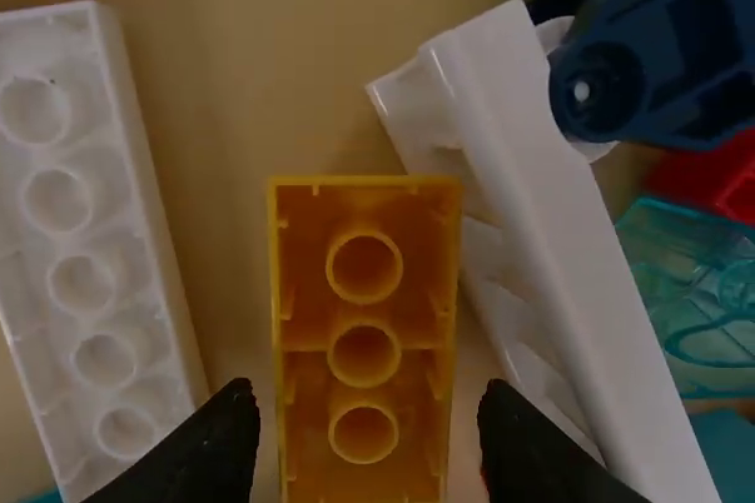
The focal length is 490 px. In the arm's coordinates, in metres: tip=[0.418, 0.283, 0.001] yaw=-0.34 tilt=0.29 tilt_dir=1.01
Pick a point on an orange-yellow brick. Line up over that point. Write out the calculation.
Orange-yellow brick: pixel (364, 357)
Spot straight below the gripper: (367, 407)
Error right in the image ≈ 0.000 m
Error up in the image ≈ 0.013 m
Image right, in the arm's axes = (cos(yaw), sin(yaw)) = (cos(-0.34), sin(-0.34)) = (0.943, -0.333)
Image up, in the arm's axes = (-sin(yaw), cos(yaw)) = (0.333, 0.943)
Move = error right × image right + error up × image up = 0.000 × (0.943, -0.333) + 0.013 × (0.333, 0.943) = (0.004, 0.012) m
Goal = tip + move = (0.418, 0.283) + (0.004, 0.012) = (0.422, 0.295) m
Length of the move = √(0.004² + 0.012²) = 0.013 m
Already lined up (within 0.02 m)? 0.013 < 0.02, so yes
